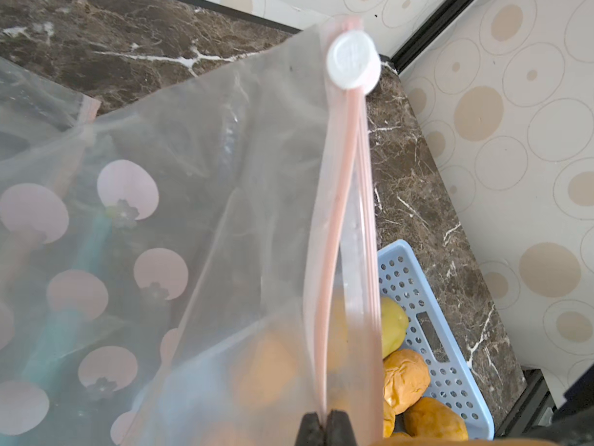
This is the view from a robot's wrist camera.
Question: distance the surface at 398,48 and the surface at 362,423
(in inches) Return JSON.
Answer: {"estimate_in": 33.2}

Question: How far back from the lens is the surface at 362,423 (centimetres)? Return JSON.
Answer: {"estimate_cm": 10.2}

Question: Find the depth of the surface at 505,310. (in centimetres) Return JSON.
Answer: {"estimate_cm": 68.2}

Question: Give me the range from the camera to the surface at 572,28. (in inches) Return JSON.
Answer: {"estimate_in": 22.0}

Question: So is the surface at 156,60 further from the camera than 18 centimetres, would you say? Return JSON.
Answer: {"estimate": true}

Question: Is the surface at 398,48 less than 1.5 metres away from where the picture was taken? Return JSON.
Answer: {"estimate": true}

